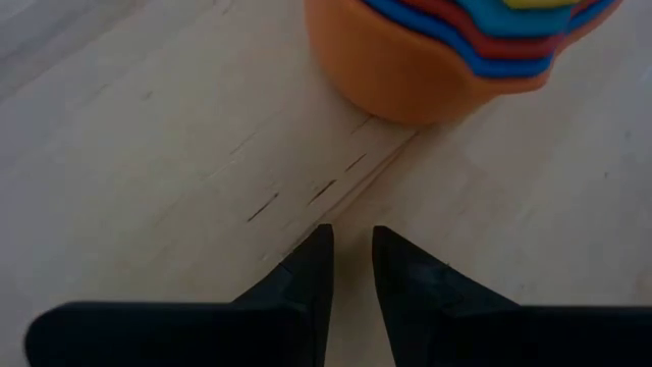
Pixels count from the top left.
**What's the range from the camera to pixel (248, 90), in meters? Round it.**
0.12 meters

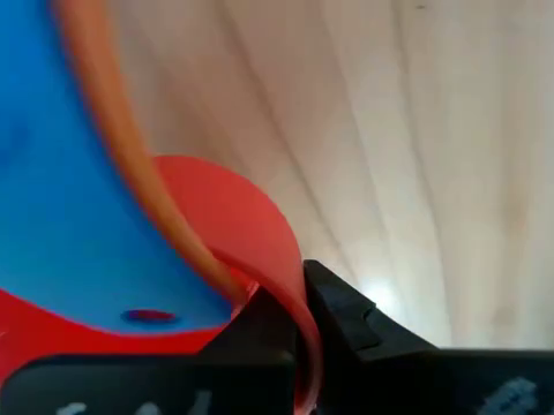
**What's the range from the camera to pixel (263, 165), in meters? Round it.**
0.13 meters

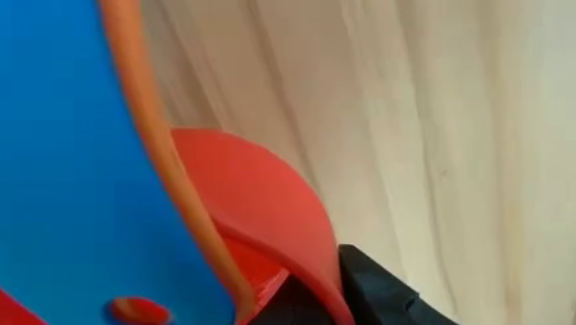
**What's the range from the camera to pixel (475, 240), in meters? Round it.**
0.16 meters

